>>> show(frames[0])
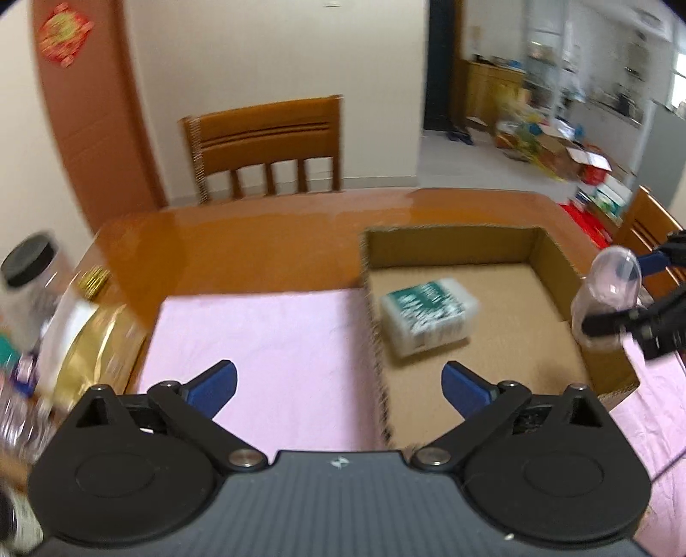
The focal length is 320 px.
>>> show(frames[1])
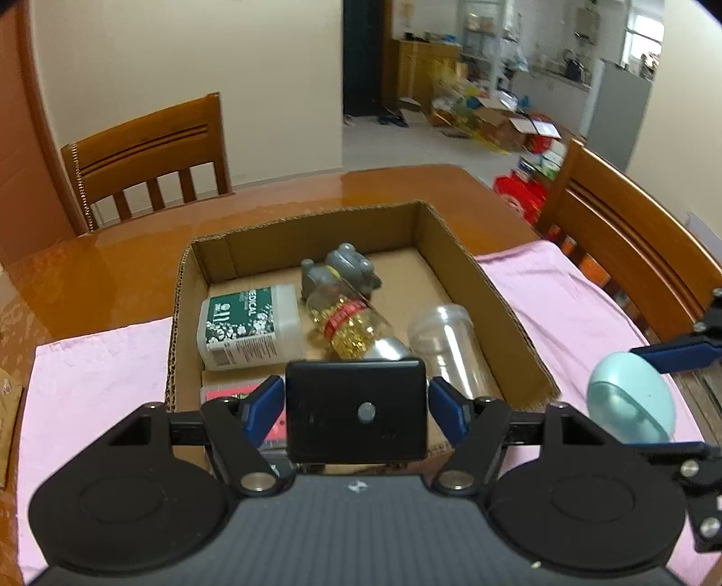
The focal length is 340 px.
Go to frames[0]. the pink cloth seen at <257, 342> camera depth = 335 millimetres.
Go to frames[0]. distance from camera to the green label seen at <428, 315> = 278 millimetres.
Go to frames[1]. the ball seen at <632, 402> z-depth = 101 millimetres.
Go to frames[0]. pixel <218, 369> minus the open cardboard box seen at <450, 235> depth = -243 millimetres.
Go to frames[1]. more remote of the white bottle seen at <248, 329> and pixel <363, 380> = The white bottle seen at <248, 329>.
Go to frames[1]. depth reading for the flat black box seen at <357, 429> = 138 millimetres.
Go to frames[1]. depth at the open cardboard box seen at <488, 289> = 261 millimetres.
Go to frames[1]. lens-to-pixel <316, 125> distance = 1822 millimetres.
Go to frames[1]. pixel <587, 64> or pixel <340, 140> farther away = Pixel <587, 64>.
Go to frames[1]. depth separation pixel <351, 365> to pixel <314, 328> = 158 millimetres.
